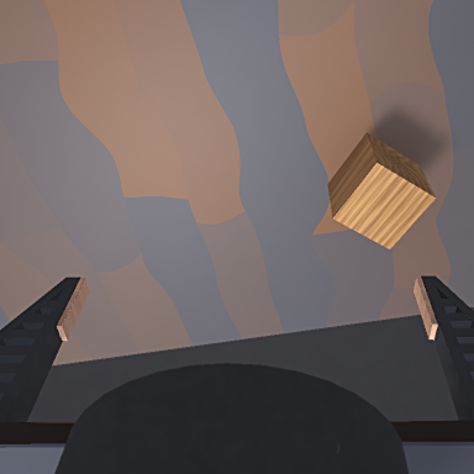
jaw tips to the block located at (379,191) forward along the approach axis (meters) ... 0.183
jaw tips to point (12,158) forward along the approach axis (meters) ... 0.236
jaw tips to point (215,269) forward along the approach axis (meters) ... 0.233
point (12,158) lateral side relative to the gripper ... left
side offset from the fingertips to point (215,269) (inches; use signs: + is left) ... +2.0
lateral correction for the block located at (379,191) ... right
